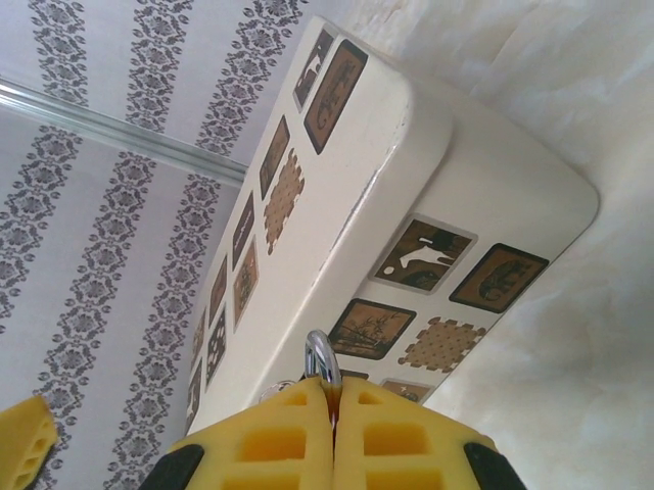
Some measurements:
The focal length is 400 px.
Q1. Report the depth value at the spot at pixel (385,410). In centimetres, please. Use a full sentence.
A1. The spot at pixel (385,410) has a depth from the camera of 7.5 centimetres.

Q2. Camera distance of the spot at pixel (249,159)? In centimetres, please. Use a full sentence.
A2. The spot at pixel (249,159) sits 85.0 centimetres from the camera.

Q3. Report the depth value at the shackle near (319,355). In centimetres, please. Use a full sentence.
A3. From the lens, the shackle near (319,355) is about 8.9 centimetres away.

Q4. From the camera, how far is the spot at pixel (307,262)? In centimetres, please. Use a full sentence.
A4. Measured from the camera, the spot at pixel (307,262) is 13.6 centimetres away.

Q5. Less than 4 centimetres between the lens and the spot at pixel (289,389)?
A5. No.

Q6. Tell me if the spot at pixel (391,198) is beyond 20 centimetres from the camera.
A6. No.

